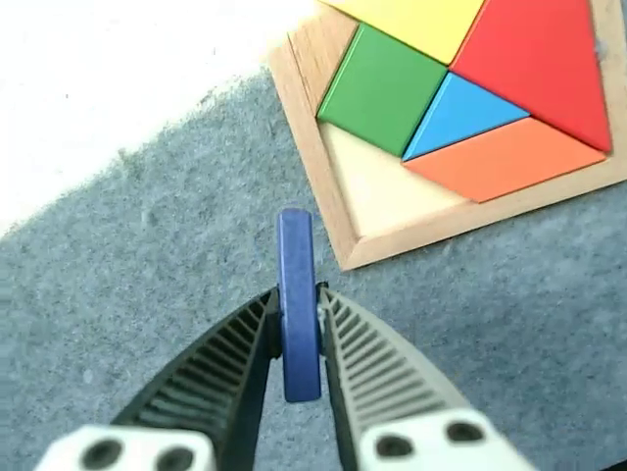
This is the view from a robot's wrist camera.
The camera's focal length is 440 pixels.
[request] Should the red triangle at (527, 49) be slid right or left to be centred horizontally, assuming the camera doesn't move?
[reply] left
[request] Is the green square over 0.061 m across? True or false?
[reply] false
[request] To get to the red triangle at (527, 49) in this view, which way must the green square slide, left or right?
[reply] right
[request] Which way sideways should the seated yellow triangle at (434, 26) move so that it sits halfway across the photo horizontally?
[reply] left
